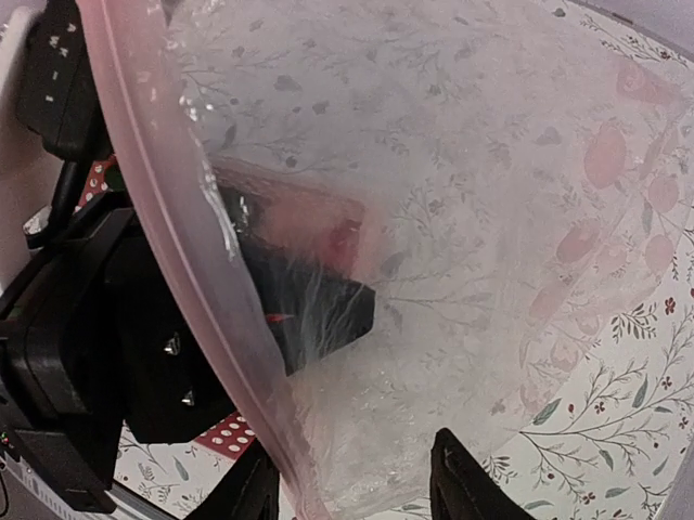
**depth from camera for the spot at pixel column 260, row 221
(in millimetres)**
It's about 320mm away.

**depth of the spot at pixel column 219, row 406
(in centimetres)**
Around 10.3cm.

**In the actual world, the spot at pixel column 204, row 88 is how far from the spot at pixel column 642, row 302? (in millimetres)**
I'd say 498mm.

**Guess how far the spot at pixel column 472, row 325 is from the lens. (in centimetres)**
I'd estimate 29.7cm.

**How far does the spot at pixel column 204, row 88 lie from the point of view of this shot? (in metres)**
About 0.351m from the camera.

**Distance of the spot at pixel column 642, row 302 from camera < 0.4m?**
Yep.

